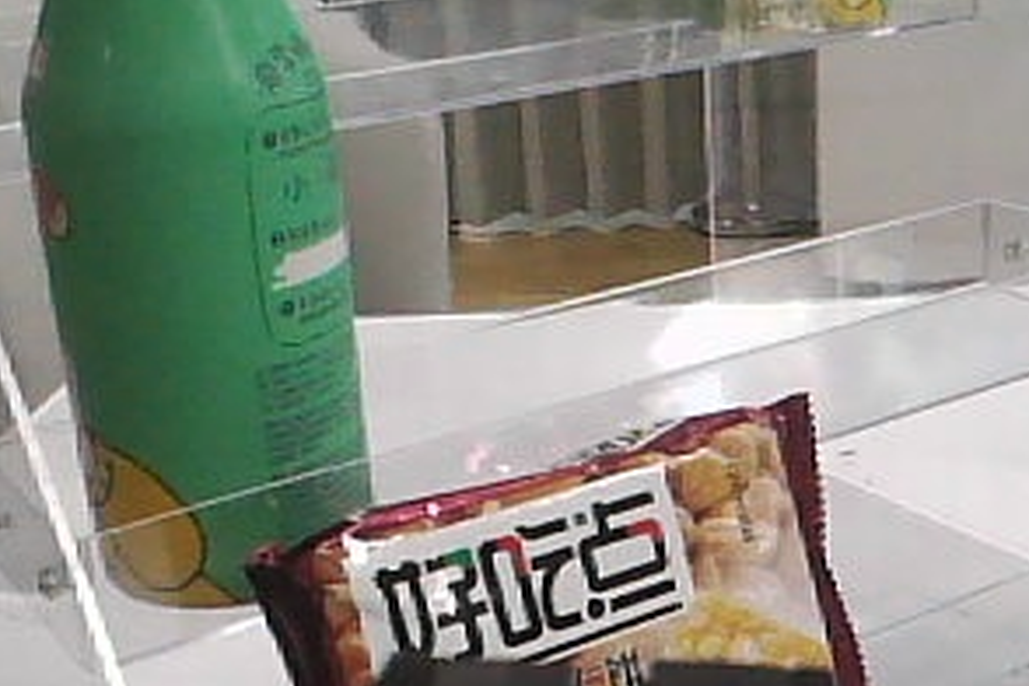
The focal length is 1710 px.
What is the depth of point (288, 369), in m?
0.38
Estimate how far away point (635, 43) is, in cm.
50.3
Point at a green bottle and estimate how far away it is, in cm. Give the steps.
Pixel: (176, 103)
Endpoints: (26, 135), (323, 86)
Apparent span = sqrt((323 - 26)^2 + (135 - 86)^2) = 301 px
True span ≈ 6.3 cm
Depth = focal length * true span / apparent span = 1710 * 6.3 / 301 = 35.8 cm
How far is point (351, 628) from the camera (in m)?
0.35
